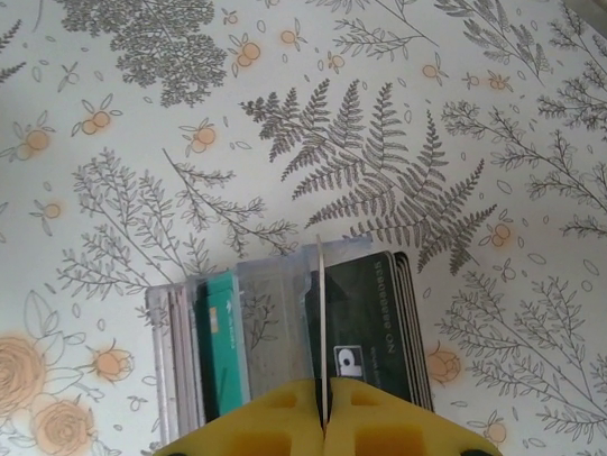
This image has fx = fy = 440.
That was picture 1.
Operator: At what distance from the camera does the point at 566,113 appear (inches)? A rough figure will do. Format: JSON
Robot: {"answer_in": 10}
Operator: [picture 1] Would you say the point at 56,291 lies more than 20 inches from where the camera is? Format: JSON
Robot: {"answer": false}
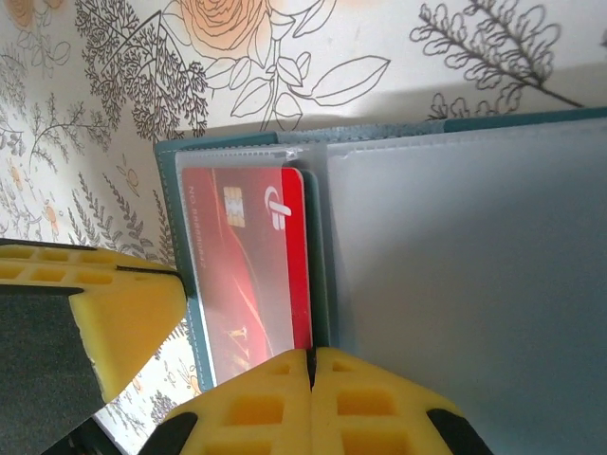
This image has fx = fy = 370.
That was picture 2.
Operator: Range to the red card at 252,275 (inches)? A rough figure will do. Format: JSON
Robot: {"answer_in": 4}
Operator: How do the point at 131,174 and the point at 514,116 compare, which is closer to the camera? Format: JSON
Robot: {"answer": "point at 514,116"}
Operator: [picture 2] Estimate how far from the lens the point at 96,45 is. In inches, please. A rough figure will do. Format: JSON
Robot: {"answer_in": 6}
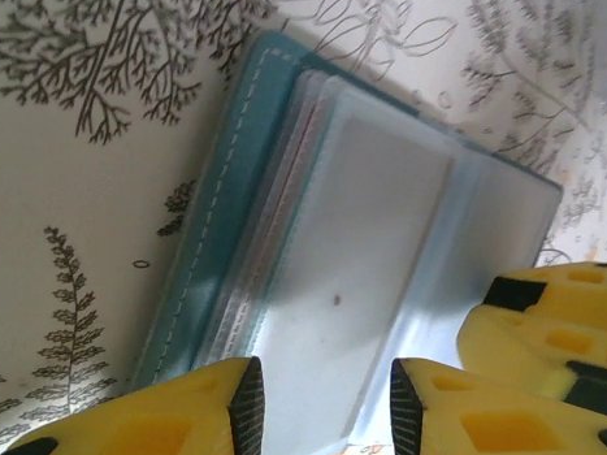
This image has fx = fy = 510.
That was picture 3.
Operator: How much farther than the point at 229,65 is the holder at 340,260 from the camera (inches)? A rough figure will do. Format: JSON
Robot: {"answer_in": 1}
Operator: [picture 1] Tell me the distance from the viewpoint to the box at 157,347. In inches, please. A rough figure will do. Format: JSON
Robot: {"answer_in": 9}
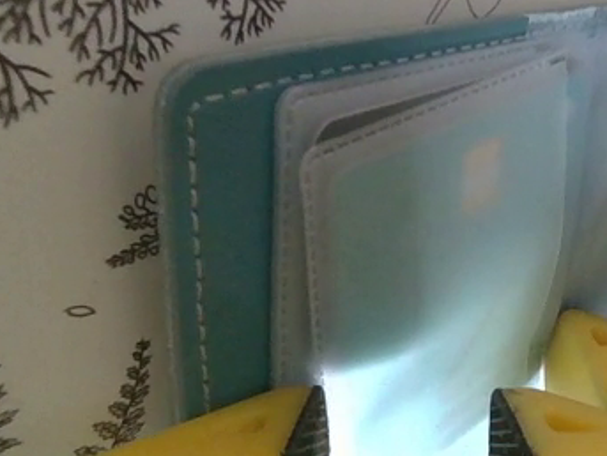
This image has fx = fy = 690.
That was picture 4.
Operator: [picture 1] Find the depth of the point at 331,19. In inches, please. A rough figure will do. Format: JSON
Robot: {"answer_in": 11}
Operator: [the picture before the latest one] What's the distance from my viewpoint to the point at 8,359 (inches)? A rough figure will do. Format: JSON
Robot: {"answer_in": 3}
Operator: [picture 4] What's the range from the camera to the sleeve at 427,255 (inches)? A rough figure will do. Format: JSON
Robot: {"answer_in": 4}
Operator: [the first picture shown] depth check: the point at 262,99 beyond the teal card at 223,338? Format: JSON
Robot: {"answer": true}
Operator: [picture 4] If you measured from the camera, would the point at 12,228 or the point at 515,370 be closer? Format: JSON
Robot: {"answer": "point at 12,228"}
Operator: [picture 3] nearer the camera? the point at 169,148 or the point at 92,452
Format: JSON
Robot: {"answer": "point at 92,452"}
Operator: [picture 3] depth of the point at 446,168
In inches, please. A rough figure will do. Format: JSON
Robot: {"answer_in": 6}
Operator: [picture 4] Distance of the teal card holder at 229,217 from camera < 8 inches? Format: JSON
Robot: {"answer": true}
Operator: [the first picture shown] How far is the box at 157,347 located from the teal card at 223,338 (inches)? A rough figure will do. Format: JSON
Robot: {"answer_in": 3}
